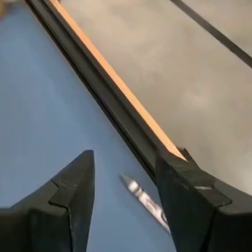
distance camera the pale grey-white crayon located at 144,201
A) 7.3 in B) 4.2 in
A
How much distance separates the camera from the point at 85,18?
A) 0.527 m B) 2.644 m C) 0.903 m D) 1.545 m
D
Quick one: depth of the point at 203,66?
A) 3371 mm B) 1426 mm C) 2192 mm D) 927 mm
B
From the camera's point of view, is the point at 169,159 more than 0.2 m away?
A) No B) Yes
A
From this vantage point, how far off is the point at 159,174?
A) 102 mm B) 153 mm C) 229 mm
A
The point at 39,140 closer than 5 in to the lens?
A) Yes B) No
B
